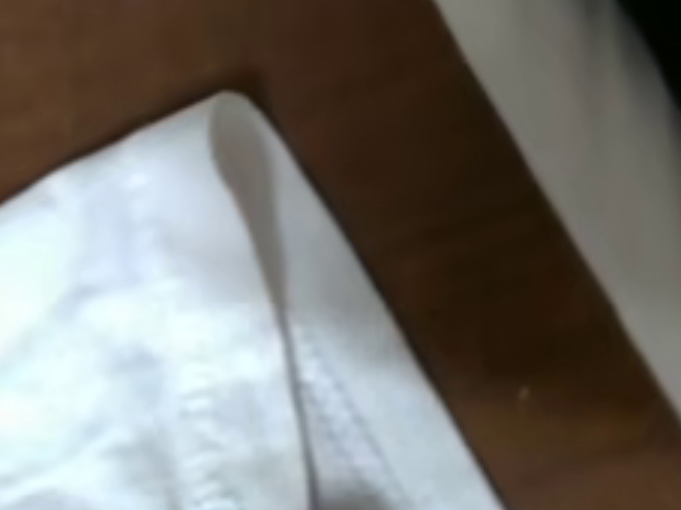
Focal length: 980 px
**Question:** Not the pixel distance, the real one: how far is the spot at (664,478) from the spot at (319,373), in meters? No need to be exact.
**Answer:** ~0.06 meters

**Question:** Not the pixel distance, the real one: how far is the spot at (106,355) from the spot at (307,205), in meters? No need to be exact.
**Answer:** ~0.04 meters

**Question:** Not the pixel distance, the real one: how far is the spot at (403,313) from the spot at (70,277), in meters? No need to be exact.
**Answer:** ~0.06 meters

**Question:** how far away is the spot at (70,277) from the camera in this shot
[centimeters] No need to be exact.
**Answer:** ~17 centimeters

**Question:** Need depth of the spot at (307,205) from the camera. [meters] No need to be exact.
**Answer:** ~0.16 meters

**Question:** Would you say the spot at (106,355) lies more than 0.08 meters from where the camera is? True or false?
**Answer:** True

